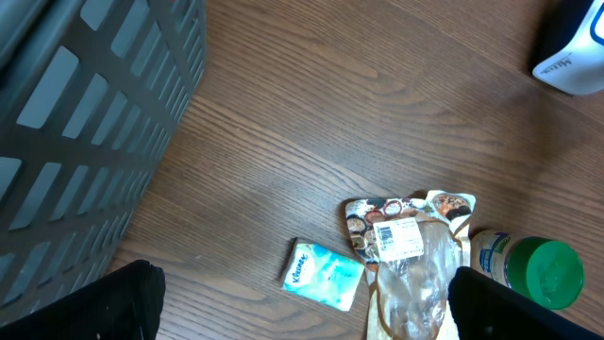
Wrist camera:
the glossy teal tissue pack breadth: 5.2 cm.
longest side of the glossy teal tissue pack: 7.5 cm.
farther target (the grey slatted basket, the green-lidded jar): The green-lidded jar.
